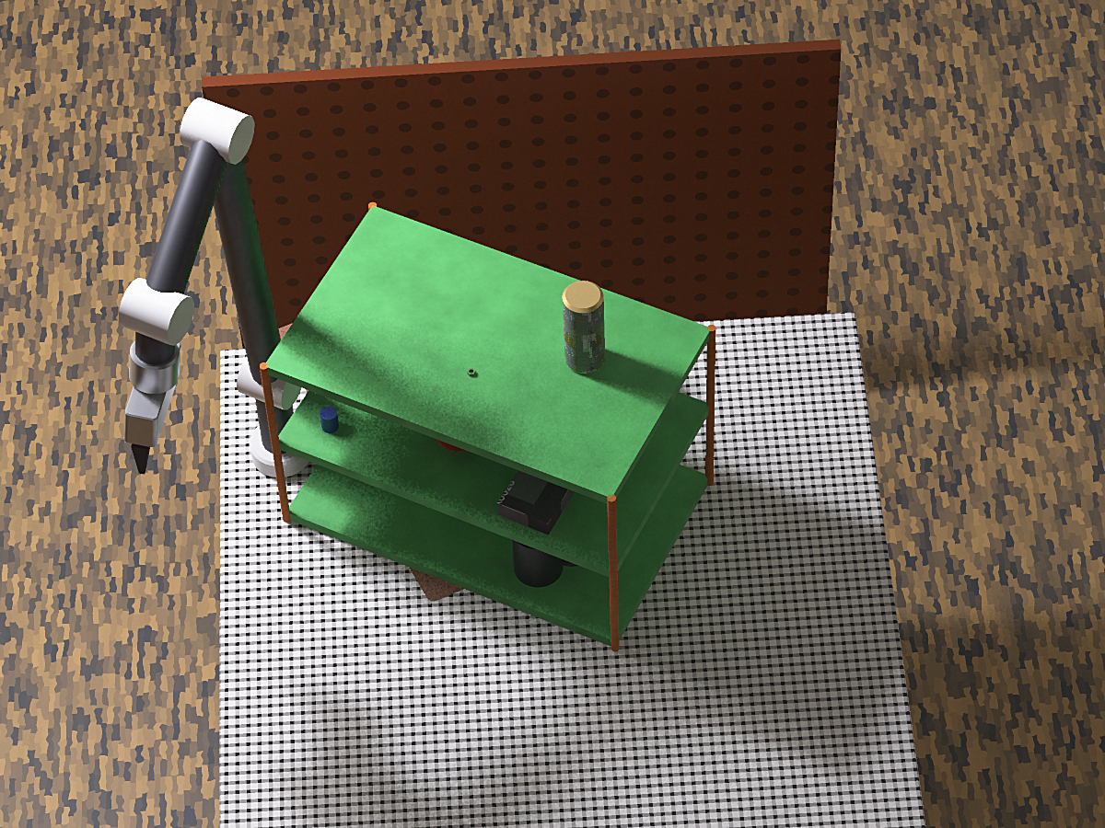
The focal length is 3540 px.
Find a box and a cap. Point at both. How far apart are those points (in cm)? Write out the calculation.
Box: at (533, 502), depth ≈ 466.6 cm
Cap: at (329, 419), depth ≈ 475.7 cm
Difference across the image ≈ 29.6 cm
Depth difference = 475.7 - 466.6 = 9.1 cm
Distance = √(difference across the image² + depth difference²) = √(29.6² + 9.1²) = 31.0 cm
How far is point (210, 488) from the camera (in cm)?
578.9
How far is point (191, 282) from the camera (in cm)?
605.4
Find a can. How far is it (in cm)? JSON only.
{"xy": [584, 327], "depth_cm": 454.0}
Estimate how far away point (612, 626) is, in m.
4.724
